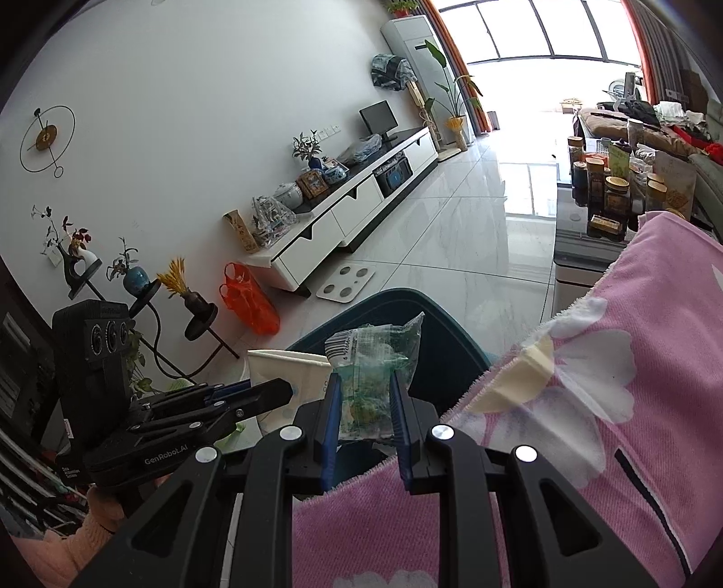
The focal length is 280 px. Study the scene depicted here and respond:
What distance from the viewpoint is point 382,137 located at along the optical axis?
209.9cm

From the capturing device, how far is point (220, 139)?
4.099 ft

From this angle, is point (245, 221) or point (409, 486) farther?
point (245, 221)

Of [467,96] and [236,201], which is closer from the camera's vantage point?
[236,201]

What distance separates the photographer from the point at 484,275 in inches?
45.79

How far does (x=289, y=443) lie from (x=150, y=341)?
1.513 m

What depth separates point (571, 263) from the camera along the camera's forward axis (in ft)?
1.725

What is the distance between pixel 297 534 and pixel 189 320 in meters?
1.538

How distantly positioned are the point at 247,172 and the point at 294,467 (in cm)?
177.7

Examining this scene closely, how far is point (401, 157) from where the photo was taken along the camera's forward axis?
1.897 m

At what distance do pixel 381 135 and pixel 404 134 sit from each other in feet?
0.737

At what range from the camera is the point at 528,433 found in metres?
0.105

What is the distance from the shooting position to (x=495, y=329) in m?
0.952

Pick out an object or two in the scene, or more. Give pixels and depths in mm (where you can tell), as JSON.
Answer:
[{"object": "orange bag", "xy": [249, 299], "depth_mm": 1339}, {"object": "scale", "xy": [346, 283], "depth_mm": 1525}, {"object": "bin", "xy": [452, 344], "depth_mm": 254}, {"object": "pink flowered blanket", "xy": [610, 430]}, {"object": "white TV cabinet", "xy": [353, 213], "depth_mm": 1675}, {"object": "yellowish scrap", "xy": [288, 371], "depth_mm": 166}]

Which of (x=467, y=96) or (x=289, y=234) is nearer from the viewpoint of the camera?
(x=289, y=234)

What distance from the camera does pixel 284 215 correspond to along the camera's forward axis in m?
1.502

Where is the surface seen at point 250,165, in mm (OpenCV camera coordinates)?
(-703, -910, 1439)

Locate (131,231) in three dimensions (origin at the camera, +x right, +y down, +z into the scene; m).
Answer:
(-1.220, -0.427, 1.027)
